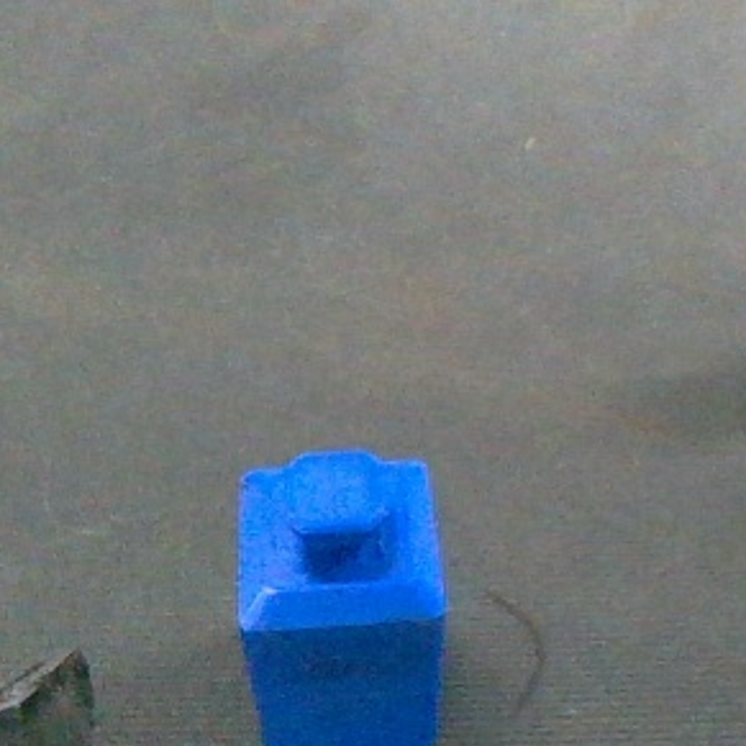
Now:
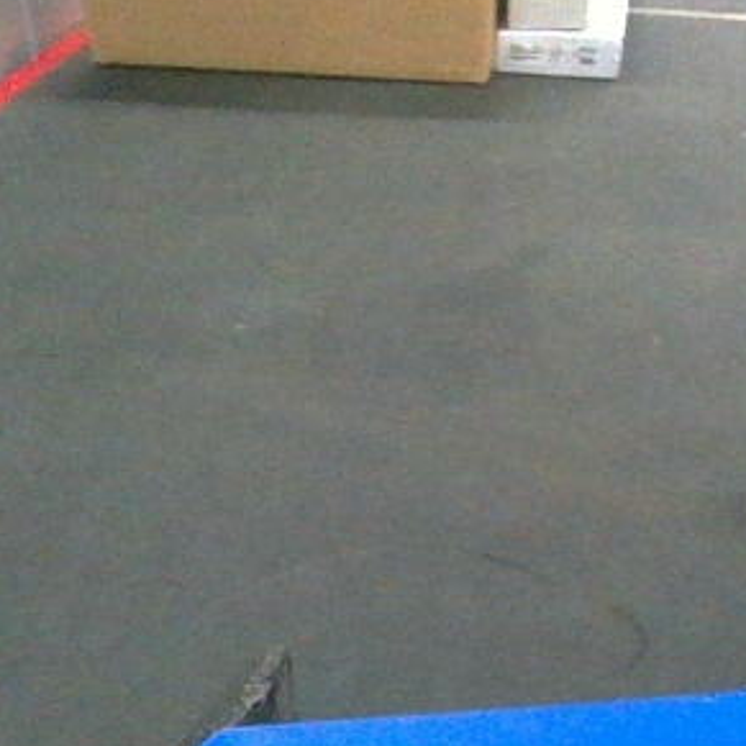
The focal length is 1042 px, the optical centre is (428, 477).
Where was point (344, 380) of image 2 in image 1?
[72, 232]
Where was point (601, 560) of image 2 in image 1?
[469, 510]
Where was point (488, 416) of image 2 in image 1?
[290, 277]
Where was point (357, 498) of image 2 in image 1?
[86, 432]
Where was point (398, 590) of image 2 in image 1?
[150, 596]
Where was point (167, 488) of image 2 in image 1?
out of view
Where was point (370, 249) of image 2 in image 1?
[117, 26]
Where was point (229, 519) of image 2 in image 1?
out of view
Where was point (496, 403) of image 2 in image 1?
[302, 255]
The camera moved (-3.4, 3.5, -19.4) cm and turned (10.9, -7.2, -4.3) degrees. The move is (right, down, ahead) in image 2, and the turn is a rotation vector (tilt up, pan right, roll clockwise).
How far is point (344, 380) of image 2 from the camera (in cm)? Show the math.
Same point in image 1: (72, 232)
Lens distortion: small
Corrected for the turn = (72, 232) rotated by (-10.9, 7.2, 4.3) degrees = (231, 420)
Disparity in x = 231 - 344 = -113 px
Pixels from centre = 231 - 428 = -197 px
Depth = (focal length * move right - pixels from centre * move ahead) / disparity = (1042 * (-3.4) - (-197) * (-19.4)) / (-113) = (-3542.8 - 3821.8) / (-113) = -7364.6 / (-113) = 65.2 cm
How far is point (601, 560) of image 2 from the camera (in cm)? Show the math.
Same point in image 1: (469, 510)
Lens distortion: small
Corrected for the turn = (469, 510) rotated by (-10.9, 7.2, 4.3) degrees = (594, 722)
Disparity in y = 722 - 560 = 162 px
Pixels from centre = 722 - 477 = 245 px
Depth = (focal length * move down - pixels from centre * move ahead) / disparity = (1042 * 3.5 - 245 * (-19.4)) / 162 = (3647 - (-4753)) / 162 = 8400 / 162 = 51.9 cm
